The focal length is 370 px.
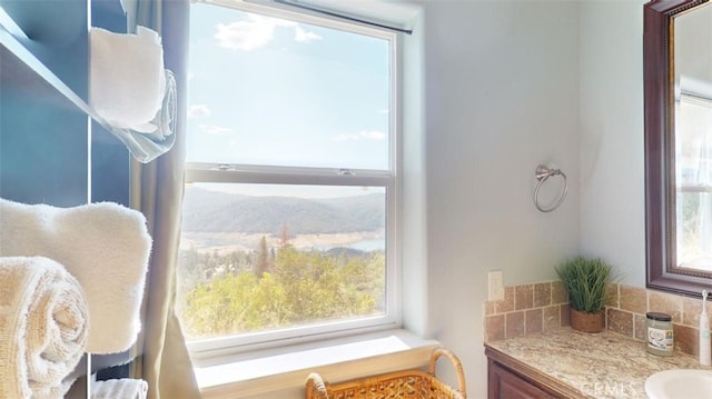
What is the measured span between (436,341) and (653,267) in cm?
94

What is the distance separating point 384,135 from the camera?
1.64m

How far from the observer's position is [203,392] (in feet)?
3.70

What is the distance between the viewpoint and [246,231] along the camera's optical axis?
1.40m

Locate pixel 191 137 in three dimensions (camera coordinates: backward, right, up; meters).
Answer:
(-1.33, -0.58, 0.22)

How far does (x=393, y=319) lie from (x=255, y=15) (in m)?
1.36

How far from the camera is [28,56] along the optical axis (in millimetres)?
381

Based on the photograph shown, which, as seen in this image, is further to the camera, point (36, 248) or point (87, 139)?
point (87, 139)

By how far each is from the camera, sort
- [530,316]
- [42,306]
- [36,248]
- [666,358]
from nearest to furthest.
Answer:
[42,306], [36,248], [666,358], [530,316]

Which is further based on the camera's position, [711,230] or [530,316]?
[530,316]

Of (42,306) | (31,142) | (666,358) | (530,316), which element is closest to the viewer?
(42,306)

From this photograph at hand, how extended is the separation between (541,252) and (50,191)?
1.79 metres

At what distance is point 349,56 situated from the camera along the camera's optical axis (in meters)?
1.57

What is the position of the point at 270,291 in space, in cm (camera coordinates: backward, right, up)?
(-142, -32, -35)

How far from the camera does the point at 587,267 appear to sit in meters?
1.68

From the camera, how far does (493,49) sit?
65.1 inches

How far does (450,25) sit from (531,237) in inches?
39.7

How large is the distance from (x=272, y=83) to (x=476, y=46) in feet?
2.94

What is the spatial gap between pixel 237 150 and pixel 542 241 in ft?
4.62

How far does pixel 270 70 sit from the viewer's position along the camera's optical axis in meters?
1.44

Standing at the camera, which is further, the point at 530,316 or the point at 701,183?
the point at 530,316

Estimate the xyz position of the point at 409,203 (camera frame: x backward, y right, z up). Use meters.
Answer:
(-1.59, 0.23, -0.02)

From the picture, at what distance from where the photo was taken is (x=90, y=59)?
1.87ft
